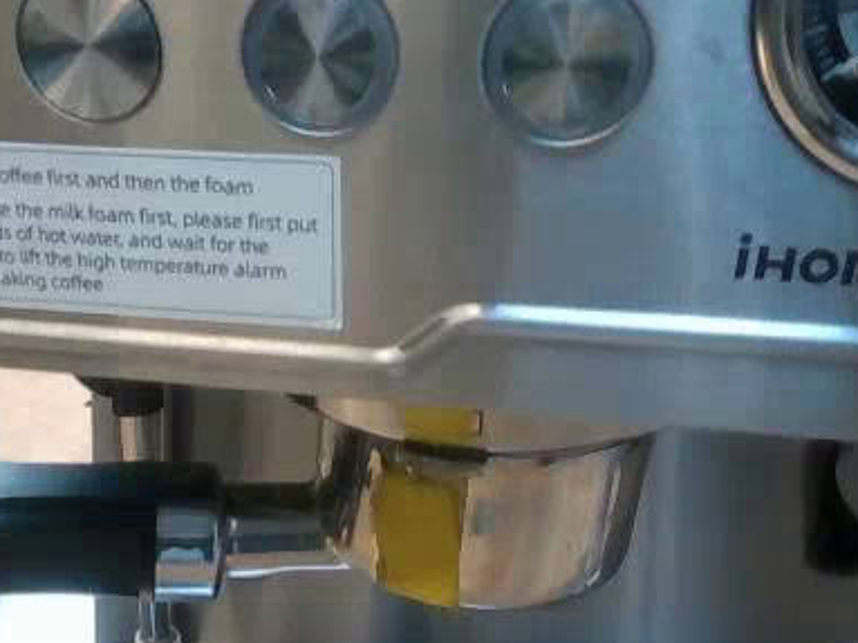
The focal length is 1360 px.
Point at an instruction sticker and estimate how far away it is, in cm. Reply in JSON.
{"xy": [173, 236], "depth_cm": 19.2}
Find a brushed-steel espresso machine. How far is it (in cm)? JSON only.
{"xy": [511, 247], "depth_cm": 18.2}
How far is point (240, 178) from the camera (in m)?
0.185
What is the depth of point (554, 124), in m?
0.173
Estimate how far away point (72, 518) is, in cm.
24.4
